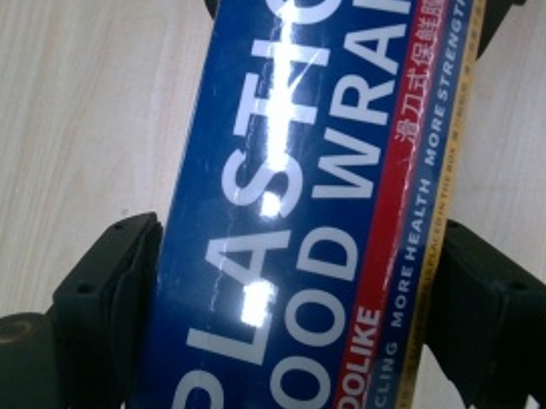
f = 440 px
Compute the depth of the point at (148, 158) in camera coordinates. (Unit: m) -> 0.208 m
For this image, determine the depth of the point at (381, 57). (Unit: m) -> 0.068 m
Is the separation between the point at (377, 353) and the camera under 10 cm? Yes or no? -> Yes
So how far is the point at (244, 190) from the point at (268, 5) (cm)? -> 2.8 cm
